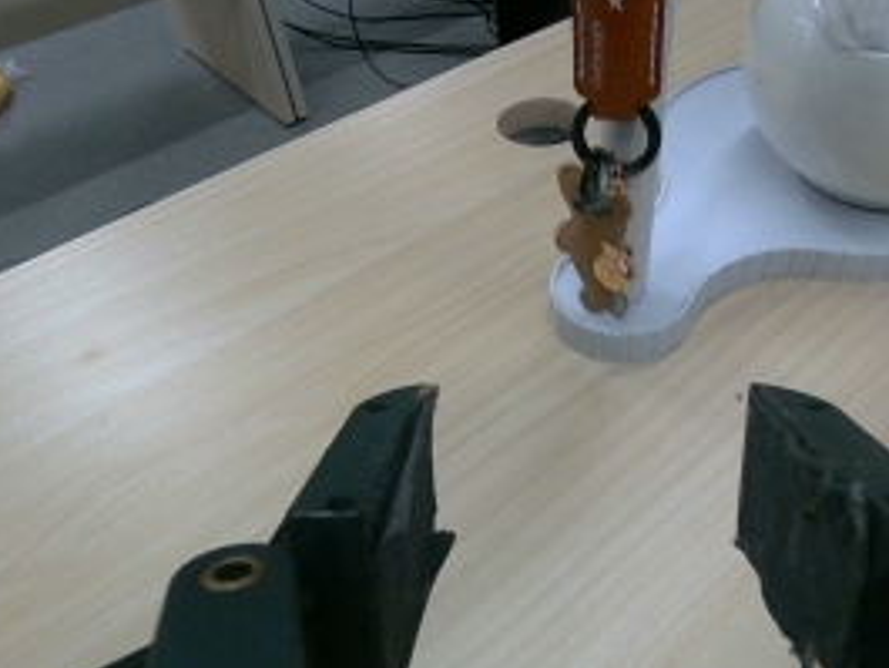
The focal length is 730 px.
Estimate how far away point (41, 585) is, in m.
0.232
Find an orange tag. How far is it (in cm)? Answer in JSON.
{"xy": [635, 68], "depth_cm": 21.3}
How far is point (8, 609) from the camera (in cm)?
22.7
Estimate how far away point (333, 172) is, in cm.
37.7
